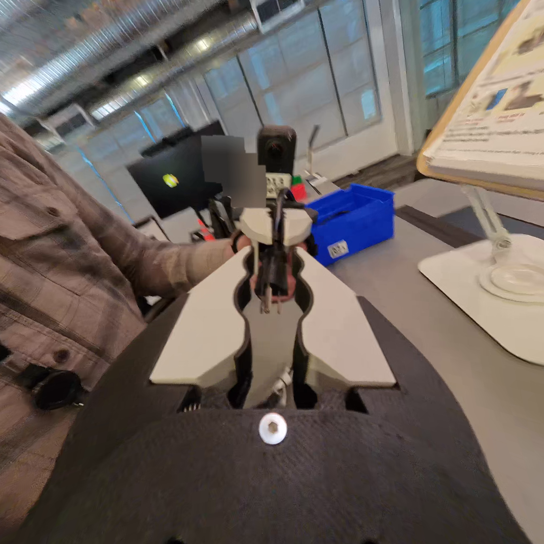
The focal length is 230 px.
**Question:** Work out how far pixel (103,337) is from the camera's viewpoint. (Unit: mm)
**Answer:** Pixel (103,337) appears at a camera distance of 268 millimeters.

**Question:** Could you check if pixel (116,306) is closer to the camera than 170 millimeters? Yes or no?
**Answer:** no

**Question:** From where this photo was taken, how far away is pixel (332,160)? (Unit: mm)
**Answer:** The estimated depth of pixel (332,160) from the camera is 4870 millimeters.

